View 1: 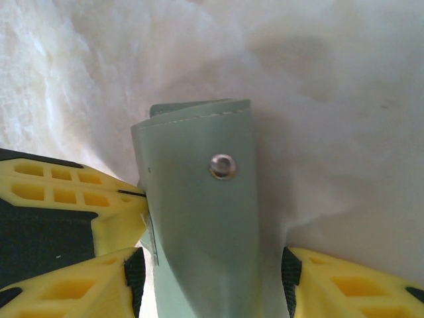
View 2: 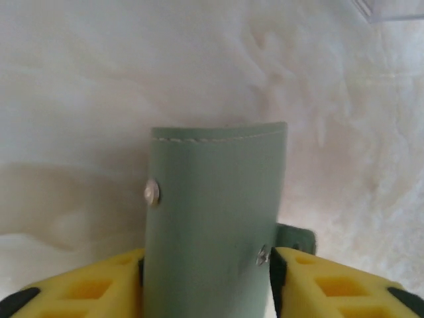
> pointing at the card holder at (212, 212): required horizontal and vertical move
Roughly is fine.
Correction is 0 in left and 1 in up.
